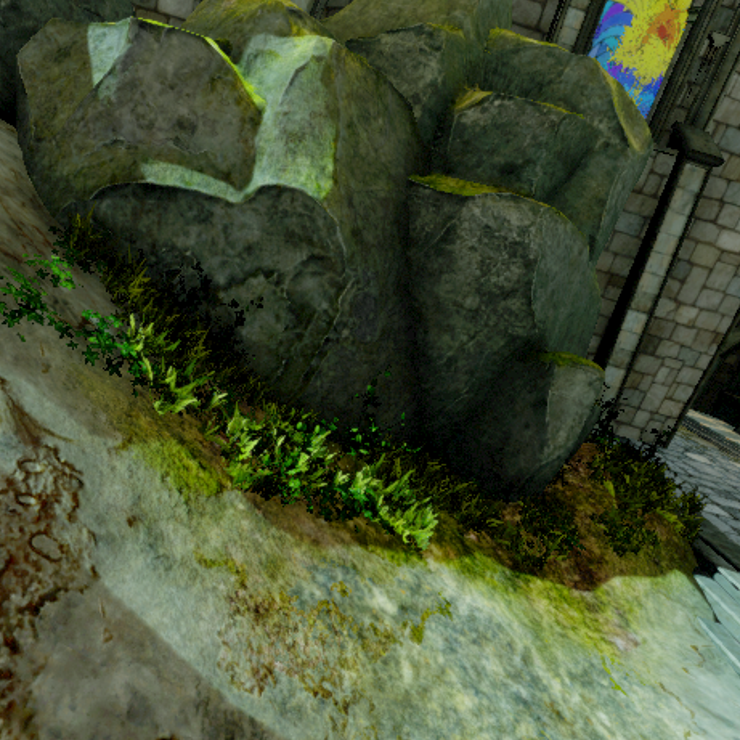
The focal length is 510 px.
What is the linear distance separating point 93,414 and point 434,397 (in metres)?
5.13

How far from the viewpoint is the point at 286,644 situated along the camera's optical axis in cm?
377

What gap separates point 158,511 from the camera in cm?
388

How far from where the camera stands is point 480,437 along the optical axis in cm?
816

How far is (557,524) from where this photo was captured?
7.55 meters

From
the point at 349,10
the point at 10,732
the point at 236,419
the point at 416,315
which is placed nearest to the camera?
the point at 10,732

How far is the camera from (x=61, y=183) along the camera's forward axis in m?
5.79

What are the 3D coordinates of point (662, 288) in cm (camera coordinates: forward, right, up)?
(1126, 582, 156)

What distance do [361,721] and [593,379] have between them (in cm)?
576

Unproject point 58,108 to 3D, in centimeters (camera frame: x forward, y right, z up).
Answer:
(608, -368, 304)

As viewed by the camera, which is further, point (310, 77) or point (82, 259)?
point (310, 77)

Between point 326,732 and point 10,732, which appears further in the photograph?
point 326,732

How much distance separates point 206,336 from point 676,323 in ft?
36.1

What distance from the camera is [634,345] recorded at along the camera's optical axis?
11407mm

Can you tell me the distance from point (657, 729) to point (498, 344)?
16.1ft

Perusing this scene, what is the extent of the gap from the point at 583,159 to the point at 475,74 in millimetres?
2136

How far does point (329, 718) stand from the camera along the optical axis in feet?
11.6

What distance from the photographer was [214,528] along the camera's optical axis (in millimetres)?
4145

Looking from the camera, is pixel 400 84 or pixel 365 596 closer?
pixel 365 596

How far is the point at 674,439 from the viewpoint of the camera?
48.4ft

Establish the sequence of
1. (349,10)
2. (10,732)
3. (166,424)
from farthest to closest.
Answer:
(349,10)
(166,424)
(10,732)

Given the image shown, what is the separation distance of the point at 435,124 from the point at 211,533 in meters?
6.84

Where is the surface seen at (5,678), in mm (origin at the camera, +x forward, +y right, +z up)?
(2498, -2024, -1710)
